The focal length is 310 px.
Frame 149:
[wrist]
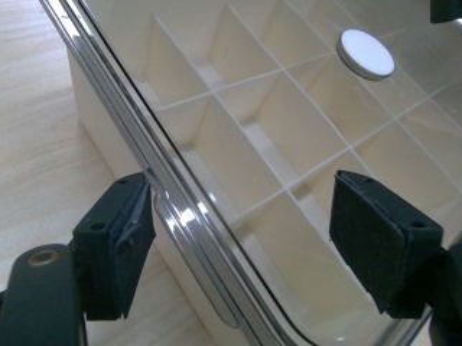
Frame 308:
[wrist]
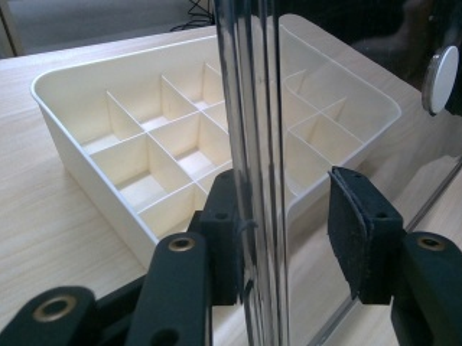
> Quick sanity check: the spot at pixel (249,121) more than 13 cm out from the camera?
Nope
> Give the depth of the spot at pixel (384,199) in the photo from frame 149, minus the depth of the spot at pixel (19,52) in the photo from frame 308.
-125.1 cm
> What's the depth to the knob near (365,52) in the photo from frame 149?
18.0 cm
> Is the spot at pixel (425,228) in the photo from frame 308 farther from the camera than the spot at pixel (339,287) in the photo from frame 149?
Yep
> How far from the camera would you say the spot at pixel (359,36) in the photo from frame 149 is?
18.7 cm
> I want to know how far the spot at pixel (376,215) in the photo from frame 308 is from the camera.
7.4 cm
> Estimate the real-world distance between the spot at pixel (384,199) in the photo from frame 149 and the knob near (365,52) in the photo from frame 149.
12.9 cm
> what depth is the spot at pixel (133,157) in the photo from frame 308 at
27.0 cm
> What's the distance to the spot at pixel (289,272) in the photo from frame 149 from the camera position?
17.3 cm
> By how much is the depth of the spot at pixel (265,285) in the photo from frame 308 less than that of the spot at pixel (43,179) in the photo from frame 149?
6.8 cm
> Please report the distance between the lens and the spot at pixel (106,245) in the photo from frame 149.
6.5 cm
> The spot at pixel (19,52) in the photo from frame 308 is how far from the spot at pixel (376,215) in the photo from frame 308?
161.6 cm
